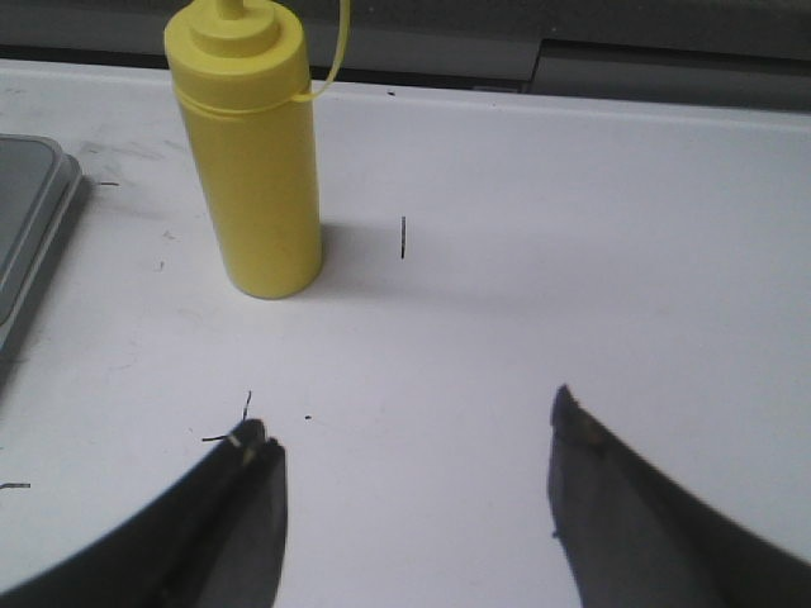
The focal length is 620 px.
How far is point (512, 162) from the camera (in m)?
0.481
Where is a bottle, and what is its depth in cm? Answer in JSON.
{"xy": [235, 51], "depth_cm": 26.1}
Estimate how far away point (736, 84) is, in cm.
52.4
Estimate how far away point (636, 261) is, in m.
0.430
